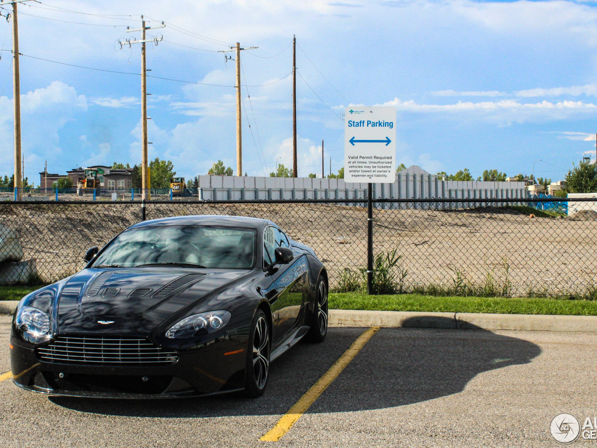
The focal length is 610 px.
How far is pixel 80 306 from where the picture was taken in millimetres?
4469

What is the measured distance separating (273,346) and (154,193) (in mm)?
50995

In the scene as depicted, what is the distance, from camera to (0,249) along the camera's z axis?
35.2ft

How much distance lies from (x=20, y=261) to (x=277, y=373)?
24.3 feet

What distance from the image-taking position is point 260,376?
15.8 ft

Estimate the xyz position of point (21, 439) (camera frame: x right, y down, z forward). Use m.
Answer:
(-1.77, 1.38, 3.84)

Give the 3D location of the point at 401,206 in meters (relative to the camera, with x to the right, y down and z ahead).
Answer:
(8.88, -1.54, 53.04)

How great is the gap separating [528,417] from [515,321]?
3517 millimetres

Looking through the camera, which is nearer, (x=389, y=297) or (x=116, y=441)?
(x=116, y=441)

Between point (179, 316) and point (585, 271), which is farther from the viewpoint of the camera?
point (585, 271)

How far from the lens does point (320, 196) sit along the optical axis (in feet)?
154

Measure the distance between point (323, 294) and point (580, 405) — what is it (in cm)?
315

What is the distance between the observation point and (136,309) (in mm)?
4354

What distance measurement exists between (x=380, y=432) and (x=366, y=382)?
4.12 ft

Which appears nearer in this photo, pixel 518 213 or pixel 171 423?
pixel 171 423

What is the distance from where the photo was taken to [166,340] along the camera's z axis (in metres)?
4.17

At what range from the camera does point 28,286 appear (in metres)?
10.4

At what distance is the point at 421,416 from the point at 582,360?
8.28 feet

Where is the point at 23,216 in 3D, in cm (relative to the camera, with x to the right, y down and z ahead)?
(-1057, -28, 2314)

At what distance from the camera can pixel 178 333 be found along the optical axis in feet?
13.9

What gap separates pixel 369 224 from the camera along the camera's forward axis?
9.17 metres

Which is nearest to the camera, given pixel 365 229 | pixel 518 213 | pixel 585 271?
pixel 585 271

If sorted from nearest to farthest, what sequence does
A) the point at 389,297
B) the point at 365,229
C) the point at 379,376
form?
1. the point at 379,376
2. the point at 389,297
3. the point at 365,229
